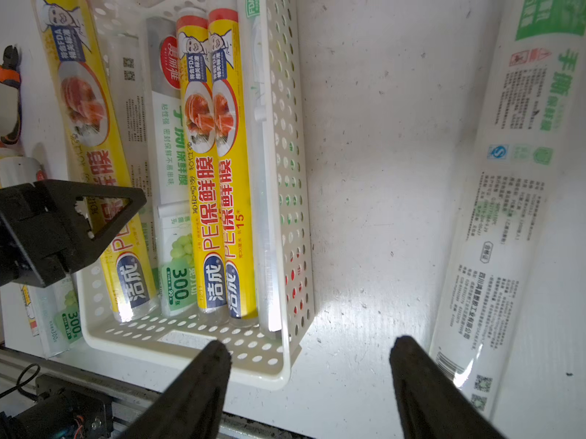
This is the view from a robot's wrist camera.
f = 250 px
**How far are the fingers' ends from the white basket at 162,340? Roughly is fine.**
9 inches

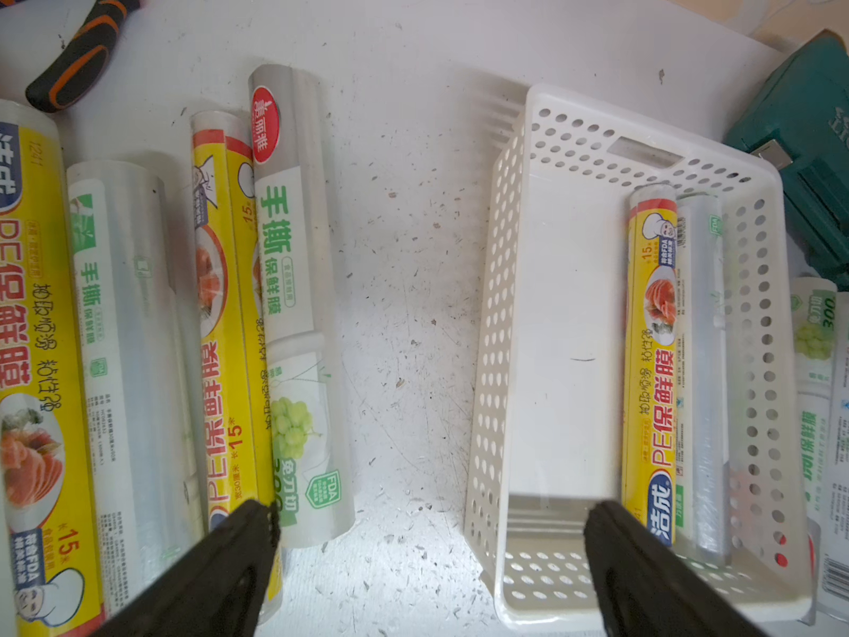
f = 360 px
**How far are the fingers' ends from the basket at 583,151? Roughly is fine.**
12 inches

